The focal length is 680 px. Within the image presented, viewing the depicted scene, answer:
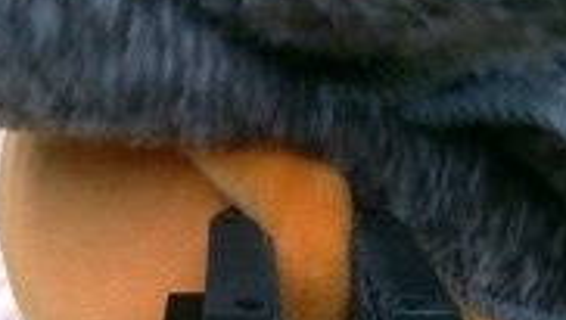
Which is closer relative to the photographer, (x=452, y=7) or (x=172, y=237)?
(x=452, y=7)

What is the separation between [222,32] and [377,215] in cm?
3.4

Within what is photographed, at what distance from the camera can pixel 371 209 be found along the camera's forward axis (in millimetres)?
98

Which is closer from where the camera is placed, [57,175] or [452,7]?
[452,7]

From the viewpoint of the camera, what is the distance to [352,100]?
0.345 feet

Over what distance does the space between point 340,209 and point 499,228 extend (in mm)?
32

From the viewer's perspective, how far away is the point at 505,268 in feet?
0.37

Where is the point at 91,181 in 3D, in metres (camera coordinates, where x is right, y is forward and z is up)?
(-0.030, 0.106, -0.004)

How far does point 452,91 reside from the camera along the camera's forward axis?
0.10 m

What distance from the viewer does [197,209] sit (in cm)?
10.2

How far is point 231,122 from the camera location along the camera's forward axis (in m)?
0.10

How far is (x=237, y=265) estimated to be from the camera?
0.09 m

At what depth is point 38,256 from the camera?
110 mm

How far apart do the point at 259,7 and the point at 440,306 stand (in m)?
0.04

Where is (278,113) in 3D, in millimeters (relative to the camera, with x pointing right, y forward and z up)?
(-1, 105, 7)

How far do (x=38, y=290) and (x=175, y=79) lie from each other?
0.145 feet

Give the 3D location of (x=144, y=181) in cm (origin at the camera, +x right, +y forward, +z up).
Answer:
(-2.2, 10.4, -0.3)

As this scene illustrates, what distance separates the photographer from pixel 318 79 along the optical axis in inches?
4.08

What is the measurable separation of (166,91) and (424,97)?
1.49 inches
